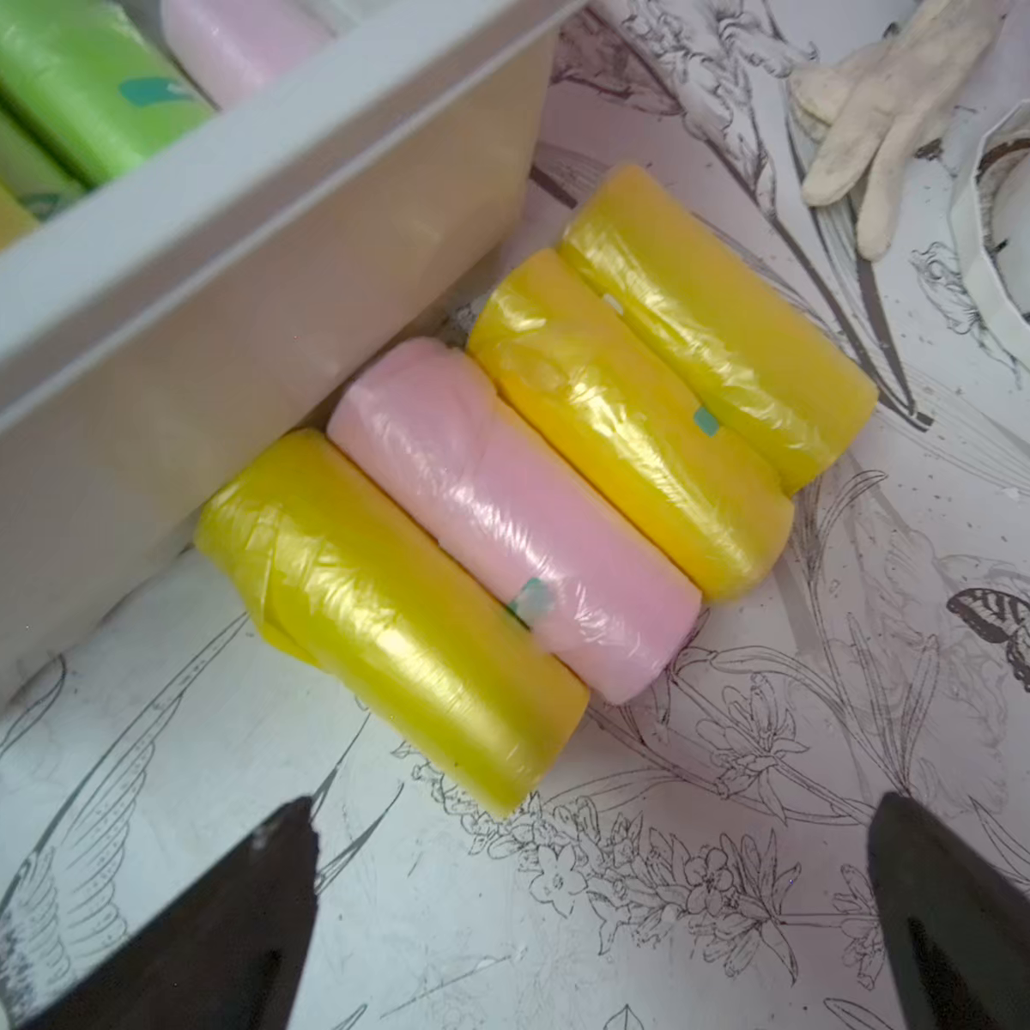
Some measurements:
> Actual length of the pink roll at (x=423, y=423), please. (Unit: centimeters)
13.0 cm
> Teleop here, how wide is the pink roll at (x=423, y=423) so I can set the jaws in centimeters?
4.6 cm
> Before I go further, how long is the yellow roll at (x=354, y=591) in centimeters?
12.3 cm
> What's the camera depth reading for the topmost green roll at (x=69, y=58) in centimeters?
18.5 cm
